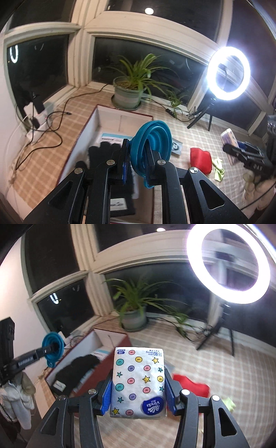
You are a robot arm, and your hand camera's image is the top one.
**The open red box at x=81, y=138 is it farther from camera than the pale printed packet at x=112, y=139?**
No.

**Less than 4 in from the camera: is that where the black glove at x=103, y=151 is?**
No.

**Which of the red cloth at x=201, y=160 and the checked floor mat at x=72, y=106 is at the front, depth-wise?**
The closer one is the red cloth.

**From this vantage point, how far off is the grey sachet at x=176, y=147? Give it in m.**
Looks like 0.376 m.

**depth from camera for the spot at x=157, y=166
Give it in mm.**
Roughly 71 mm from the viewpoint.

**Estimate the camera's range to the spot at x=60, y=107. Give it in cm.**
It's about 40.9 cm away.

